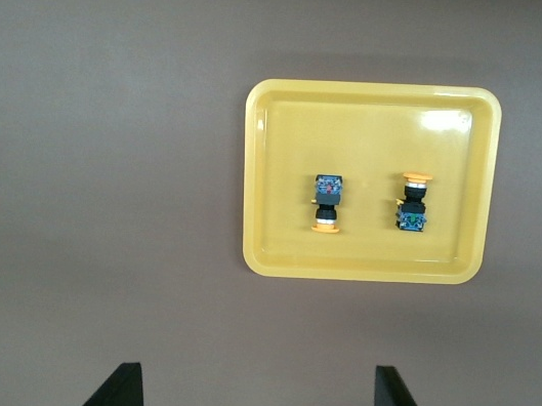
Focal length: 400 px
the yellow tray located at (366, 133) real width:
33.1 cm
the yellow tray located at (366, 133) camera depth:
54.7 cm
